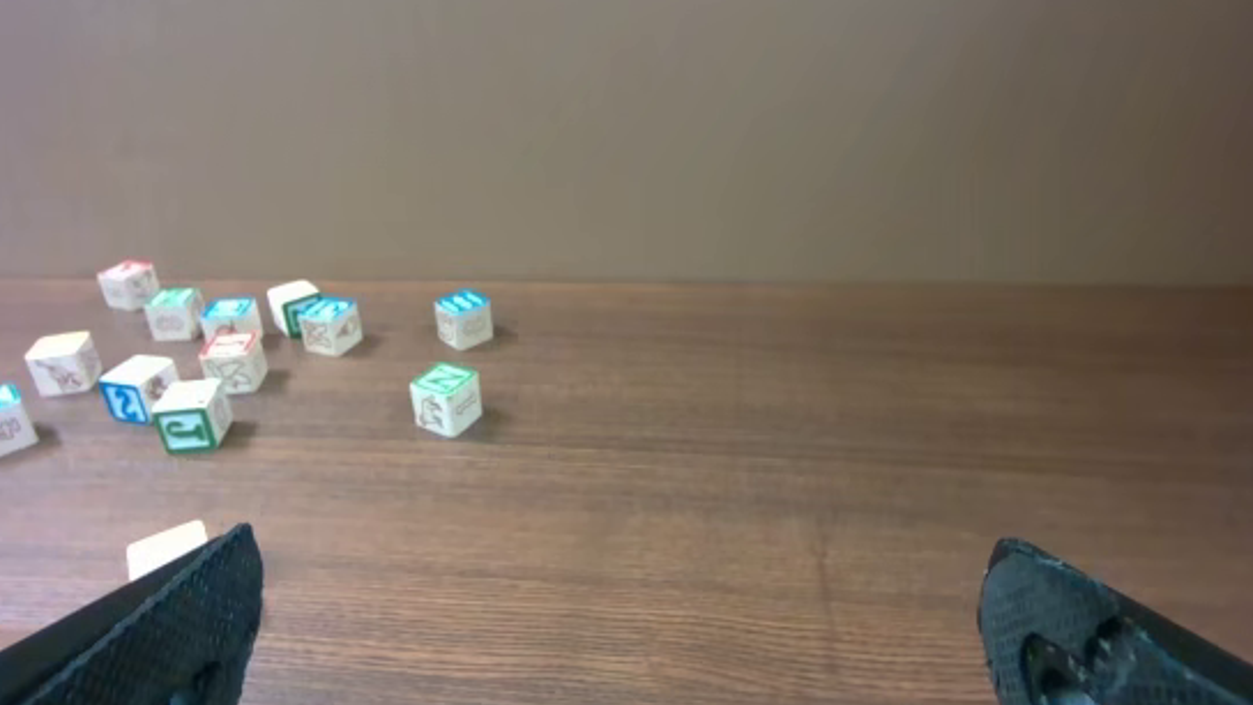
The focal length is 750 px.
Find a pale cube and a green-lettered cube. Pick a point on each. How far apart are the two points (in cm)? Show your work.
Pale cube: pixel (447, 390), depth ≈ 42.6 cm
Green-lettered cube: pixel (192, 413), depth ≈ 41.7 cm
Offset across the image ≈ 14.2 cm
Depth offset = 42.6 - 41.7 = 0.9 cm
Distance = √(offset across the image² + depth offset²) = √(14.2² + 0.9²) = 14.2 cm
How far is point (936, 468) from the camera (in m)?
0.395
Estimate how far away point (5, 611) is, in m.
0.323
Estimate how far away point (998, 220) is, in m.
0.596
